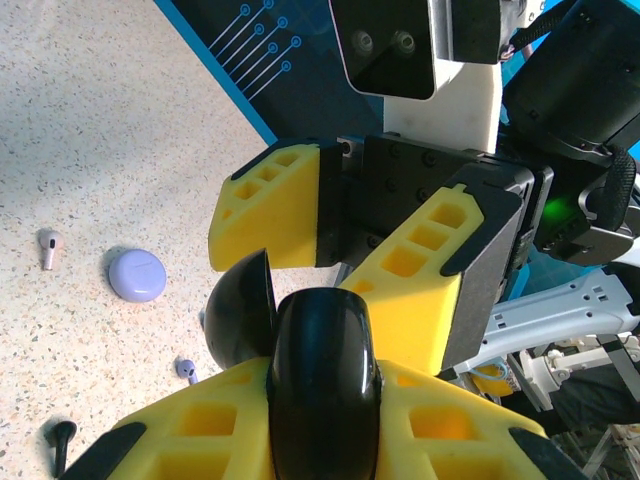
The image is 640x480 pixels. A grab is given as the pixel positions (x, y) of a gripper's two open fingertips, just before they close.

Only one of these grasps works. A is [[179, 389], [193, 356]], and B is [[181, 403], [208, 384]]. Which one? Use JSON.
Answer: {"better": "A", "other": "misses"}

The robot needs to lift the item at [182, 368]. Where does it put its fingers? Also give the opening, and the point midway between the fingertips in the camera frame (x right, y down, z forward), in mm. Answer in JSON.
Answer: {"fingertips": [[169, 379], [198, 362]], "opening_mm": 34, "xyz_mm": [-121, 117, 345]}

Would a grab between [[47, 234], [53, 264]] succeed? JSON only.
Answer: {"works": false, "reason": "slips"}

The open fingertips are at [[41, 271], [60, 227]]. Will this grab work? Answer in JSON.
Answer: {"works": false, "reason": "slips"}

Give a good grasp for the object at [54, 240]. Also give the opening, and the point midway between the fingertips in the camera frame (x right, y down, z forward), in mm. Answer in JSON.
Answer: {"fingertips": [[25, 244], [74, 260]], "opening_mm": 35, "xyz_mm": [-211, 10, 302]}

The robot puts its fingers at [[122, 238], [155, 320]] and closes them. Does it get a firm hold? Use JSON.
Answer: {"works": true}

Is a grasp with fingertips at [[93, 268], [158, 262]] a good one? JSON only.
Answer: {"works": true}

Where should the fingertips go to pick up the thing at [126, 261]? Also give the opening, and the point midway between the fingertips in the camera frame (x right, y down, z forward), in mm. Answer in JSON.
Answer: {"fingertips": [[106, 249], [160, 308]], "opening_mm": 70, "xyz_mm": [-166, 36, 346]}

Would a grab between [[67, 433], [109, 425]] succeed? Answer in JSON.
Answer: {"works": false, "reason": "finger_hits_object"}

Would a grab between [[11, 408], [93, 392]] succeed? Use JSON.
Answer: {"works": false, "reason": "misses"}

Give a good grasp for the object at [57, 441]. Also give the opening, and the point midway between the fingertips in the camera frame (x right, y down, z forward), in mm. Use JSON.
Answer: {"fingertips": [[30, 446], [89, 435]], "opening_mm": 34, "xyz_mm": [-169, 132, 252]}

